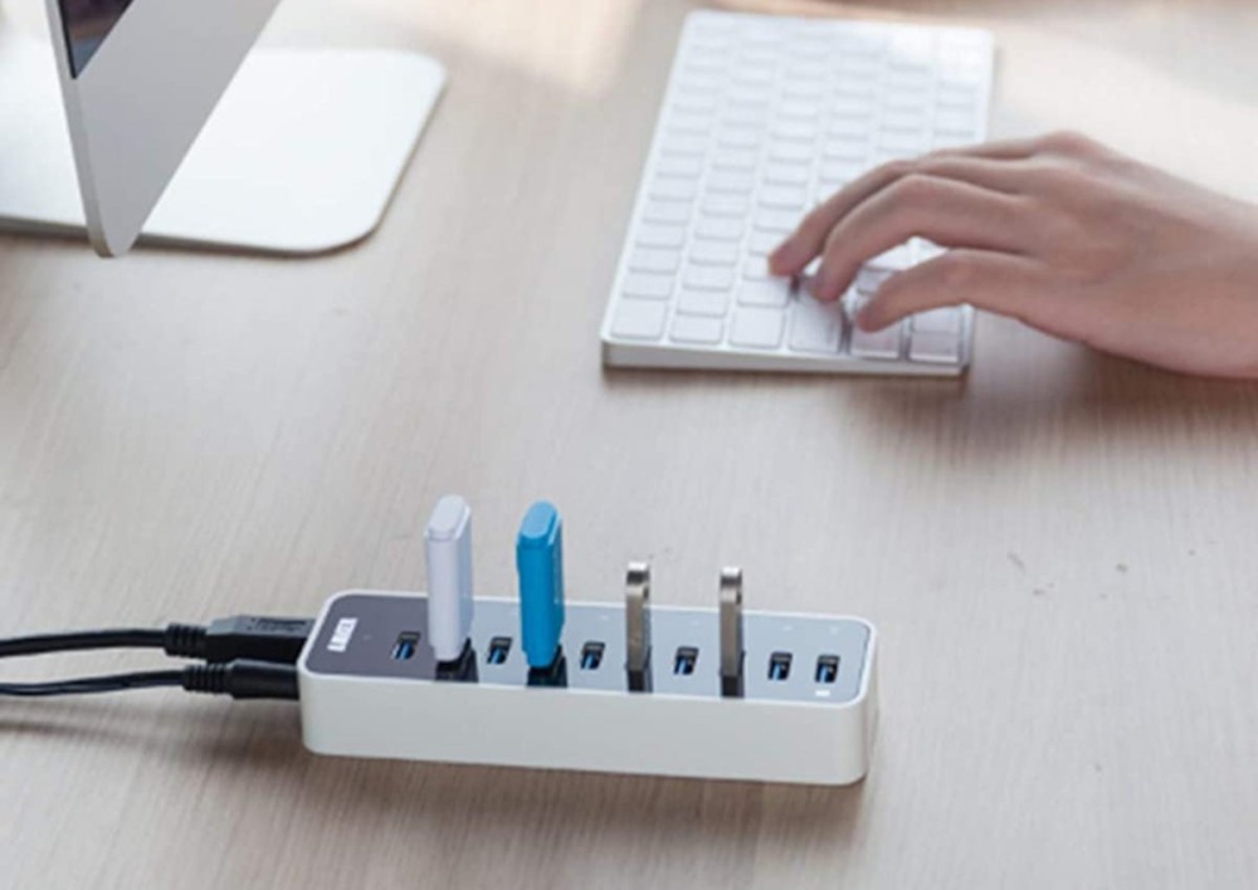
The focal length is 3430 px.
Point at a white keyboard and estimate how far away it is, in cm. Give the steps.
Position in the image: (765, 181)
Opposite edges: (674, 366), (890, 27)
Apparent size = √((890 - 674)² + (366 - 27)²) = 402 px
Actual size ≈ 14.5 cm
Distance = focal length · actual size / apparent size = 3430 · 14.5 / 402 = 123.7 cm
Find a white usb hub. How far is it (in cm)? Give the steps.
Position in the image: (595, 697)
Opposite edges: (303, 681), (872, 707)
Apparent size = √((872 - 303)² + (707 - 681)²) = 570 px
Actual size ≈ 15.8 cm
Distance = focal length · actual size / apparent size = 3430 · 15.8 / 570 = 95.1 cm
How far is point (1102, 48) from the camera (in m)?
1.32
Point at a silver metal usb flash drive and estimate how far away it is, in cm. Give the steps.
Position in the image: (731, 632)
Opposite edges: (731, 568), (731, 697)
Apparent size = 697 - 568 = 129 px
Actual size ≈ 3.5 cm
Distance = focal length · actual size / apparent size = 3430 · 3.5 / 129 = 93.1 cm
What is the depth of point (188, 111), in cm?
111.4
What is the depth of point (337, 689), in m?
0.96
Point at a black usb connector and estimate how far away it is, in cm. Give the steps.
Position in the image: (240, 639)
Opposite edges: (164, 642), (310, 634)
Apparent size = √((310 - 164)² + (642 - 634)²) = 146 px
Actual size ≈ 4.2 cm
Distance = focal length · actual size / apparent size = 3430 · 4.2 / 146 = 98.7 cm
